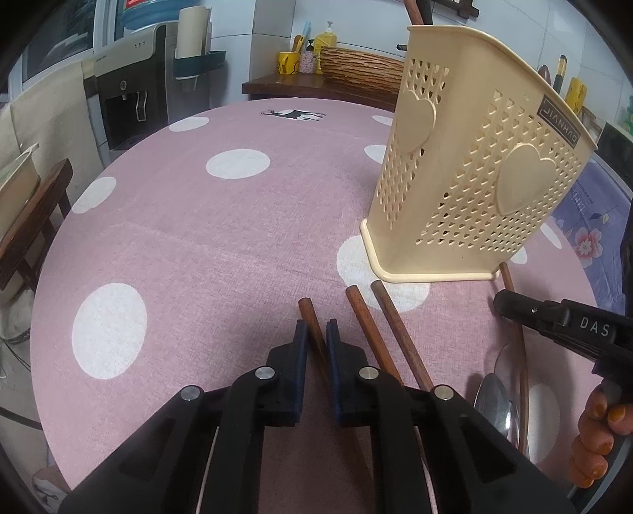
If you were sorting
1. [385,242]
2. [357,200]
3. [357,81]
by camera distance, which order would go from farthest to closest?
1. [357,81]
2. [357,200]
3. [385,242]

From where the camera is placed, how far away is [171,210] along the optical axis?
0.585 ft

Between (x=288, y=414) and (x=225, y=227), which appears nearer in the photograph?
(x=288, y=414)

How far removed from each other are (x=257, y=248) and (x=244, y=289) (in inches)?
1.35

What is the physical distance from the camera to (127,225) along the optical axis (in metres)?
0.161

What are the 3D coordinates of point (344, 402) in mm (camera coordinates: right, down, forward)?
(8, 43, 67)

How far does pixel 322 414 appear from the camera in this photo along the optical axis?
10.3cm

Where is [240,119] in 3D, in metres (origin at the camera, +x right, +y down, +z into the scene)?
(-0.124, -0.236, 0.328)

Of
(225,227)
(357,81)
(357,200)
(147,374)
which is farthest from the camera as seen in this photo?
(357,81)

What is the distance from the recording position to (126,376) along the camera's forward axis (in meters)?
0.094

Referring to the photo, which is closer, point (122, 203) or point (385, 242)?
point (385, 242)

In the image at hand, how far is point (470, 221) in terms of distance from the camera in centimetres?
12.2

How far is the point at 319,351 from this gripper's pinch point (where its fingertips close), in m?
0.013

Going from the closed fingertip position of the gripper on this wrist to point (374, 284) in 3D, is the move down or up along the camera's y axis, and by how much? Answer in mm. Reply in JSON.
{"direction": "up", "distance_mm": 22}

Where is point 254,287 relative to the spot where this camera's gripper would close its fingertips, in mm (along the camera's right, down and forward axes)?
(-38, -21, 14)

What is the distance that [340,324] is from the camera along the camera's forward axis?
137 mm

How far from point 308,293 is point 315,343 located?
0.033 m

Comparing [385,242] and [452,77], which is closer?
[452,77]

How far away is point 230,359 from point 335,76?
2.705 feet

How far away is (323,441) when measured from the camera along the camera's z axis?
0.310 feet

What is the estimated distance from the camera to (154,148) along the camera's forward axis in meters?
0.252

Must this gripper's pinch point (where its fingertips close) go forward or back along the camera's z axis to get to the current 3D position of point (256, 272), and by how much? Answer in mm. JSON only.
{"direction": "forward", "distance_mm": 21}

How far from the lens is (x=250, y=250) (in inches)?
6.37

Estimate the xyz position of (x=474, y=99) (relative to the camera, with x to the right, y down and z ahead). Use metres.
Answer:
(0.061, -0.065, 0.062)

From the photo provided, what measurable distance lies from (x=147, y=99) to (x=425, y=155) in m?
0.776

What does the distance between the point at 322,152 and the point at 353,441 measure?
0.927 feet

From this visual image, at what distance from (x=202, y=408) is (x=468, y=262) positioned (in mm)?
182
